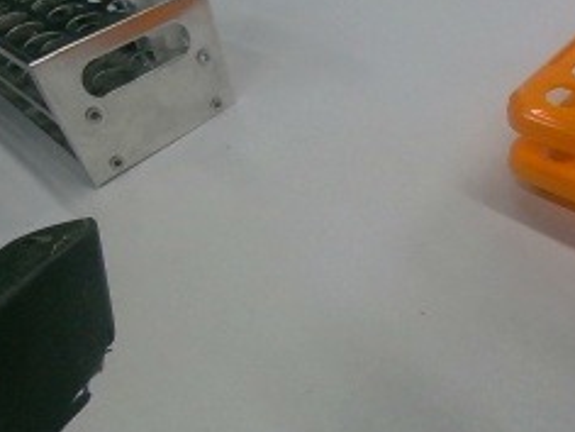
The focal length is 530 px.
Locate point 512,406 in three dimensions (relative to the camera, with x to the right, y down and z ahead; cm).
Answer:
(7.6, 6.4, 16.9)

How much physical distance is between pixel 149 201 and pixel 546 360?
0.206m

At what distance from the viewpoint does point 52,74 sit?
0.263 m

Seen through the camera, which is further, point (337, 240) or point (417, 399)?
point (337, 240)

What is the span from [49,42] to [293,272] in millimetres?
166

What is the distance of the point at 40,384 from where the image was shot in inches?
2.79

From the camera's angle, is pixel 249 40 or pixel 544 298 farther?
pixel 249 40

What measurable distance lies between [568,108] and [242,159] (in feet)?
0.546

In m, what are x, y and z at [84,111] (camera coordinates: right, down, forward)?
(-0.102, -0.053, 0.280)

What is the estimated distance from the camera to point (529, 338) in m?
0.186

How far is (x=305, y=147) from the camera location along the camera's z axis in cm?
29.5

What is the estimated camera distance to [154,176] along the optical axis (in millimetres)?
302

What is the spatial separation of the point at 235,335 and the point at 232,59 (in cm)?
23.3

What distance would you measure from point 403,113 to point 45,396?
0.862 feet

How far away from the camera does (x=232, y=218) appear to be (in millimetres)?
265

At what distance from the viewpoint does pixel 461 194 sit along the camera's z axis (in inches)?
9.66

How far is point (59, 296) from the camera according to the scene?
0.245ft

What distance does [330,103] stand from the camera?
321 mm

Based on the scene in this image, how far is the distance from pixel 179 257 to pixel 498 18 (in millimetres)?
272

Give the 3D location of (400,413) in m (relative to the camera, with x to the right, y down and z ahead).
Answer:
(0.039, 0.068, 0.176)

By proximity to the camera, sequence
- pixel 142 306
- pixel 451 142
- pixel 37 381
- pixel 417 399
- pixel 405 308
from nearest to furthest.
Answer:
pixel 37 381, pixel 417 399, pixel 405 308, pixel 142 306, pixel 451 142

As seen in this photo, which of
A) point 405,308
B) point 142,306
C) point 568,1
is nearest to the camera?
point 405,308

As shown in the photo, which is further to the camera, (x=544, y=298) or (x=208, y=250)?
(x=208, y=250)
